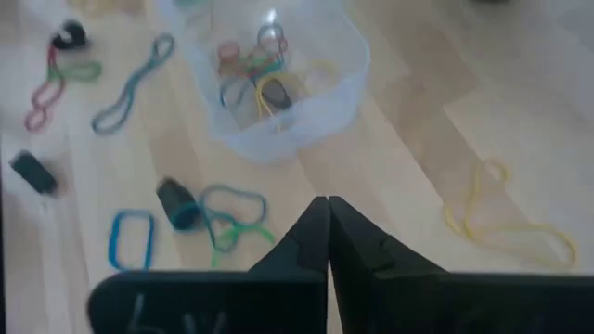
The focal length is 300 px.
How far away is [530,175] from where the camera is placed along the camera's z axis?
0.246m

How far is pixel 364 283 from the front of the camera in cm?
6.5

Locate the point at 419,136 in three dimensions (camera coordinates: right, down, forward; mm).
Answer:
(116, -28, 275)

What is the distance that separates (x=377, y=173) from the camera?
0.887ft

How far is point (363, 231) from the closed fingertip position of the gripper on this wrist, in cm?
3.3

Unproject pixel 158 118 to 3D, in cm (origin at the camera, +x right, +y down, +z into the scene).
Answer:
(-15.3, -5.5, 33.8)

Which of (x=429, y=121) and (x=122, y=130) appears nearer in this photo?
(x=429, y=121)

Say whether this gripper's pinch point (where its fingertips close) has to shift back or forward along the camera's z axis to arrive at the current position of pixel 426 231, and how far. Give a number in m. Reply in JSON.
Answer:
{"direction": "forward", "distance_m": 0.137}

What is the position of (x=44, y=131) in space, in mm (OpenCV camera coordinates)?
(-306, -44, 364)

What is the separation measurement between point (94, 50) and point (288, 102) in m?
0.289

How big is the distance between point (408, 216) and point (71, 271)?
1.060ft

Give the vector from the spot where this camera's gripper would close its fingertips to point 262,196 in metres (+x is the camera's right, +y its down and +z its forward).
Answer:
(-0.040, 0.009, 0.173)

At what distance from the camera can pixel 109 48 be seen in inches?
15.48

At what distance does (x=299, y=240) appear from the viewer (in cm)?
7.0

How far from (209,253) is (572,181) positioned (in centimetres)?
31.0

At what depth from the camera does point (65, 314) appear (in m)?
0.277

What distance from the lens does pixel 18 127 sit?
37.5 cm

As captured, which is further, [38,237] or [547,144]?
[38,237]

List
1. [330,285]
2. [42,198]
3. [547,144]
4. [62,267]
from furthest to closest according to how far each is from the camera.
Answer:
[42,198] > [62,267] > [547,144] > [330,285]

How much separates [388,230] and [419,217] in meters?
0.028

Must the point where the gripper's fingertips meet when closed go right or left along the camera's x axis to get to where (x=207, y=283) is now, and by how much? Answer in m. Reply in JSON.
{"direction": "left", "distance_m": 0.020}

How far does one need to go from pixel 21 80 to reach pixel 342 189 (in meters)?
0.455

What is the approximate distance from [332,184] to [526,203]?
157 millimetres

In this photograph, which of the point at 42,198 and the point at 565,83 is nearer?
the point at 565,83

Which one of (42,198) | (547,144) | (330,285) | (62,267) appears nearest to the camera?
(330,285)

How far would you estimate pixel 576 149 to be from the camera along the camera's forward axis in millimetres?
246

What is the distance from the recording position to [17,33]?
1.450ft
